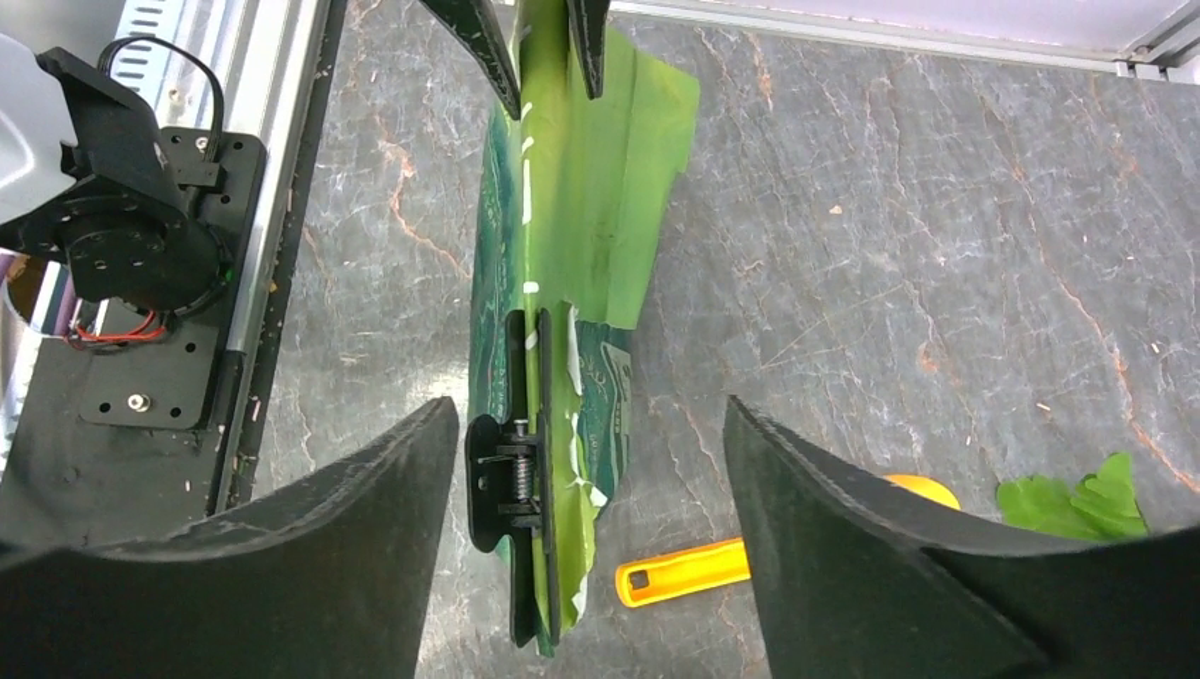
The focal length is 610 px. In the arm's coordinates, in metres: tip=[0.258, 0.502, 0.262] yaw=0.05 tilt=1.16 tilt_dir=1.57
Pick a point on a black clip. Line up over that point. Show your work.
Black clip: at (510, 466)
Going straight down, the gripper lands at: (569, 439)
Gap right in the picture ≈ -0.020 m
Gap up in the picture ≈ -0.011 m
Picture right, in the arm's axes = (cos(yaw), sin(yaw)) = (cos(0.05), sin(0.05)) = (0.999, 0.050)
Picture up, in the arm's axes = (-sin(yaw), cos(yaw)) = (-0.050, 0.999)
Move = gap right × picture right + gap up × picture up = -0.020 × (0.999, 0.050) + (-0.011) × (-0.050, 0.999) = (-0.019, -0.012) m
Target = tip + move = (0.258, 0.502) + (-0.019, -0.012) = (0.239, 0.490) m
Distance to move = √((-0.019)² + (-0.012)²) = 0.022 m
Lined up before moving (within 0.02 m)? 0.022 ≥ 0.02, so no
